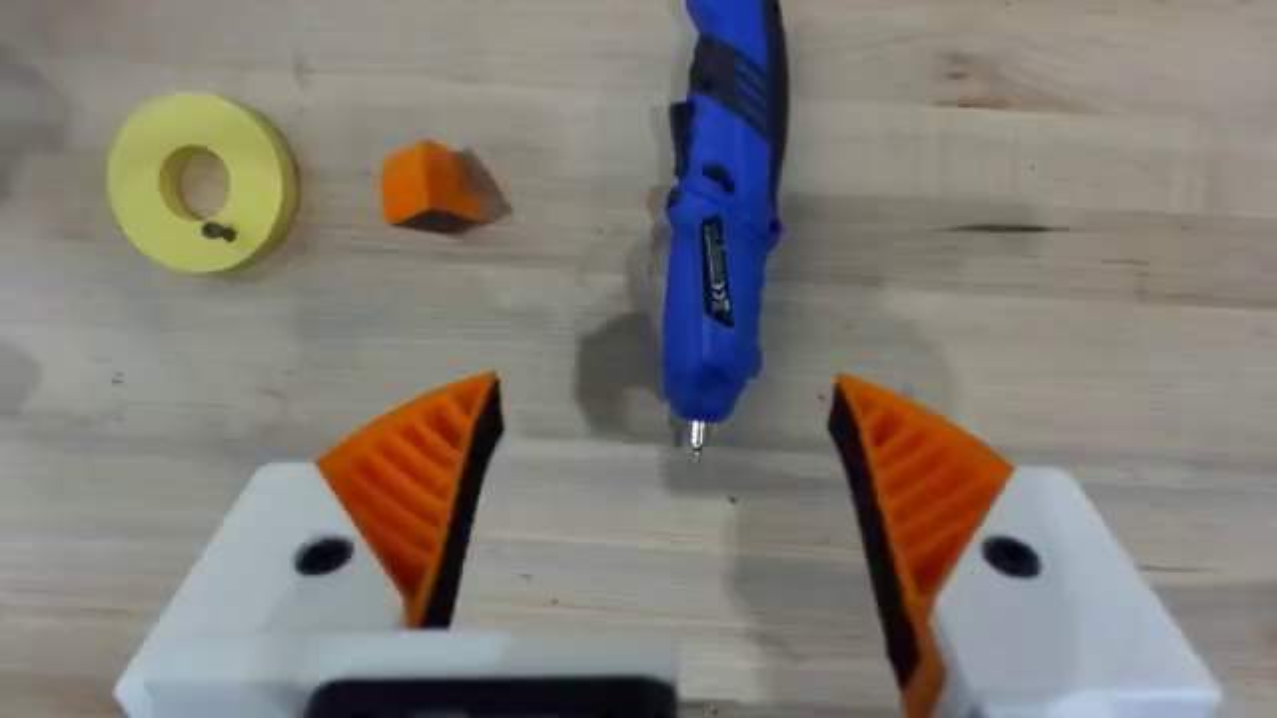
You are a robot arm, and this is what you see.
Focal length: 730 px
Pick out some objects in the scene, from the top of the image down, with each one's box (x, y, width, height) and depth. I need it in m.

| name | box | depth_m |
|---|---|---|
| blue electric screwdriver | [662, 0, 126, 457] | 0.330 |
| yellow tape roll | [108, 94, 189, 179] | 0.362 |
| orange block | [381, 142, 104, 91] | 0.299 |

